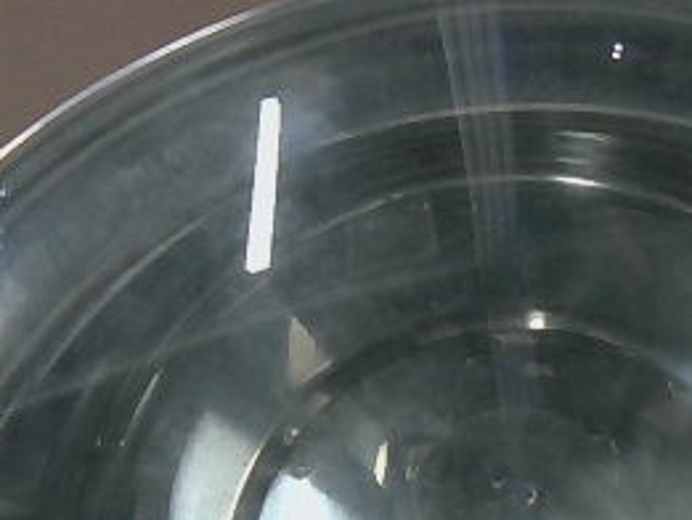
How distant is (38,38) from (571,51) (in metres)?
0.172

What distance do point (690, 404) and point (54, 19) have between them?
17.9cm

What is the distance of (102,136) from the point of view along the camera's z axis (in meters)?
0.187

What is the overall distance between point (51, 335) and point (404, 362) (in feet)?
0.251

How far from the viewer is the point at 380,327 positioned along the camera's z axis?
0.806 feet

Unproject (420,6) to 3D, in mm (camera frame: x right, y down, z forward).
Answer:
(11, -36, 182)

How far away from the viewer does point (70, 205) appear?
0.191 meters

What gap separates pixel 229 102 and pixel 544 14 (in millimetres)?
49

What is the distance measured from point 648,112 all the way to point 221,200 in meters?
0.070

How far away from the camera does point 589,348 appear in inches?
9.82

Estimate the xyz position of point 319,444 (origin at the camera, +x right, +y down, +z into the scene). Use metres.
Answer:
(-0.006, 0.038, 0.256)

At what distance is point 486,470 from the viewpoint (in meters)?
0.256

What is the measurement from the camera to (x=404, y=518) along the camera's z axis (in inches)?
10.14

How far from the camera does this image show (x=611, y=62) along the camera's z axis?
0.185 meters

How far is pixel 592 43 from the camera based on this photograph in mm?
183

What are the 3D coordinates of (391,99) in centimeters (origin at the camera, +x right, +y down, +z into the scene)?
(0.7, -2.5, 19.5)

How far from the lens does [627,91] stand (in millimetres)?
189
